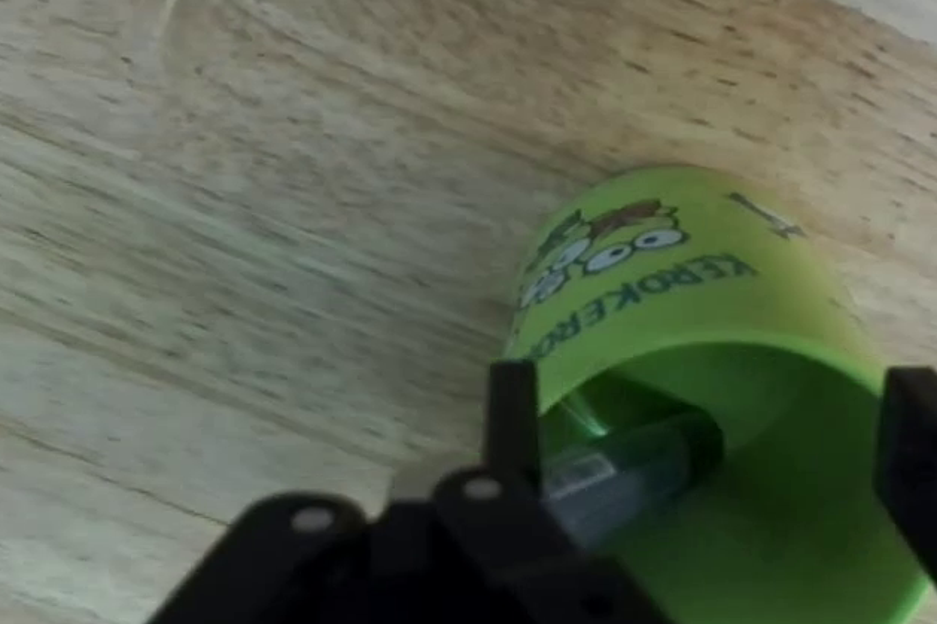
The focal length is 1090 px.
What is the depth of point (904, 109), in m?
0.26
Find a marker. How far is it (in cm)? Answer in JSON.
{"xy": [635, 475], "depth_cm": 26.7}
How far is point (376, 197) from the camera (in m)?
0.28
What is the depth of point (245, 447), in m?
0.31
